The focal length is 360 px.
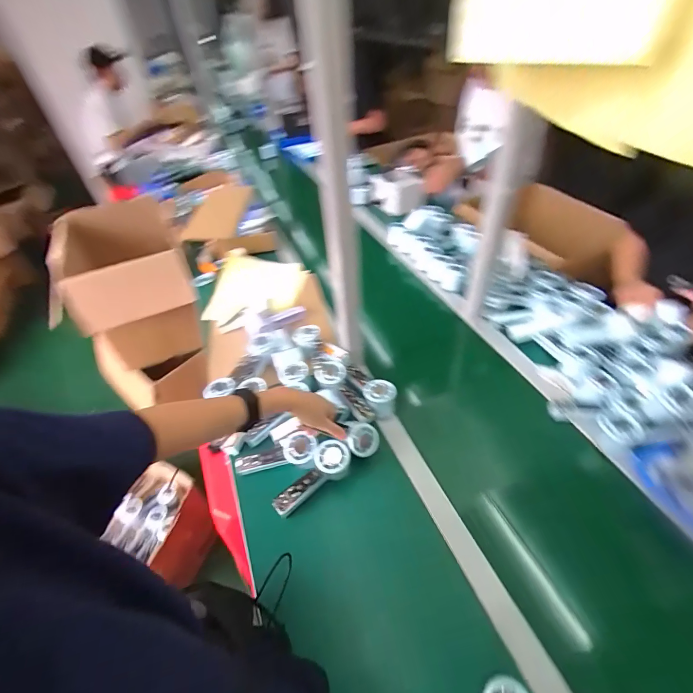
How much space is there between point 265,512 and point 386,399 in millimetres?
307

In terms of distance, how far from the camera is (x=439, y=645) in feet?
1.818

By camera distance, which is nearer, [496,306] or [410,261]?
[496,306]

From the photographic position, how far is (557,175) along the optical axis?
96.2cm

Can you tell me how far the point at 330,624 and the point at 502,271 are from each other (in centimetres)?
78.5

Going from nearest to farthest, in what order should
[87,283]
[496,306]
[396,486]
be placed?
1. [396,486]
2. [496,306]
3. [87,283]

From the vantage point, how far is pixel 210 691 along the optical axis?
0.243 metres

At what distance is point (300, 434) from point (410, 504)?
0.250 metres

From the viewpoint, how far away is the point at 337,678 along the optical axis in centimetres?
53.8

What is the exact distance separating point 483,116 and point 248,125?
157.3 centimetres

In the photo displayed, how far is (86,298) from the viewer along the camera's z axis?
41.66 inches

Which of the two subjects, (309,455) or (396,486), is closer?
(309,455)

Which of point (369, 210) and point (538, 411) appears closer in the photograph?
point (538, 411)

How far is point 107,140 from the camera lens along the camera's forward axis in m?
2.110

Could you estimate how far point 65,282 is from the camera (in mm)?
1030

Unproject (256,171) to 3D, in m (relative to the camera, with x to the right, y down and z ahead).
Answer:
(-0.483, -0.943, 1.922)

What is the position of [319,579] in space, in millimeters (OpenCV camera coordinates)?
(-47, 409, 628)

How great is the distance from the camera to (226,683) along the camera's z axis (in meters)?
0.262

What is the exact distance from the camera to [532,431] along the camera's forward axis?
2.257 feet

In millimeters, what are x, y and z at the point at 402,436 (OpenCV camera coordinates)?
(111, 178, 708)

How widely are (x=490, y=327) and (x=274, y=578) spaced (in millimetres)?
706

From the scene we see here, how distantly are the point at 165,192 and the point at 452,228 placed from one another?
66.80 inches

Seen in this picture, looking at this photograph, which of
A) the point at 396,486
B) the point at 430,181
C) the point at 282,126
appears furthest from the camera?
the point at 282,126
